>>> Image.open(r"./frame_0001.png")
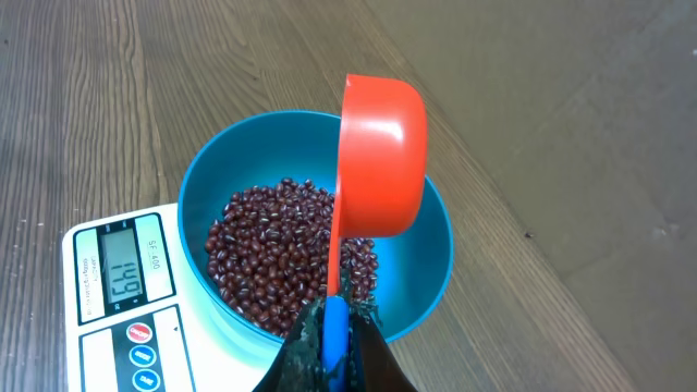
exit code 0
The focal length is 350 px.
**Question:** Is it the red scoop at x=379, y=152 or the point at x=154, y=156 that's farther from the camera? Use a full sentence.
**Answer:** Of the red scoop at x=379, y=152 and the point at x=154, y=156, the more remote from the camera is the point at x=154, y=156.

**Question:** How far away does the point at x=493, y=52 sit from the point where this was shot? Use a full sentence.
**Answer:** The estimated depth of the point at x=493, y=52 from the camera is 43.3 centimetres.

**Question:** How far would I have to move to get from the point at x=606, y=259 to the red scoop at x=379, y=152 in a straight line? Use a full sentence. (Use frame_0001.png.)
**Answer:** The real-world distance between the point at x=606, y=259 and the red scoop at x=379, y=152 is approximately 35.6 centimetres.

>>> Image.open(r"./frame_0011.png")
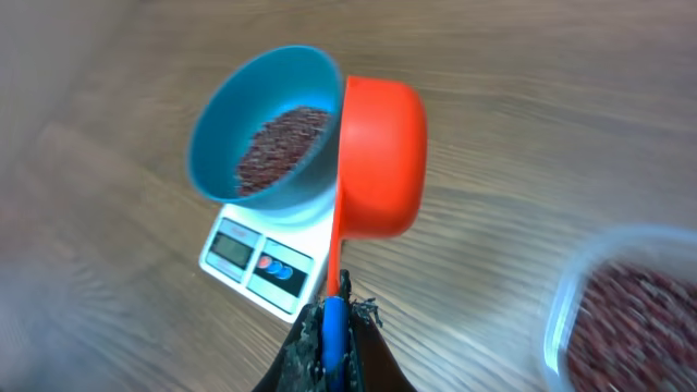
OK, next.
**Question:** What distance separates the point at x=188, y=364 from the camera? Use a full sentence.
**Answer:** The z-distance from the camera to the point at x=188, y=364 is 36.6 centimetres.

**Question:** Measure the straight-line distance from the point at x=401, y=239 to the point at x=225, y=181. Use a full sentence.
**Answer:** The segment joining the point at x=401, y=239 and the point at x=225, y=181 has a length of 18.5 centimetres.

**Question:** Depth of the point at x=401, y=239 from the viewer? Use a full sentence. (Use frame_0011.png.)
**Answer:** The camera sees the point at x=401, y=239 at a depth of 32.6 centimetres.

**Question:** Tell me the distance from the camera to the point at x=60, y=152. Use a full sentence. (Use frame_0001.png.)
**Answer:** Looking through the camera, the point at x=60, y=152 is about 29.4 centimetres away.

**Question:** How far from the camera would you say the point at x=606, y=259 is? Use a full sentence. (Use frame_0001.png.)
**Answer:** The camera is separated from the point at x=606, y=259 by 34.9 centimetres.

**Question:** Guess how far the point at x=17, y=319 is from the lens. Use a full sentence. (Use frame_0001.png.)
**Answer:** The depth of the point at x=17, y=319 is 22.0 centimetres.

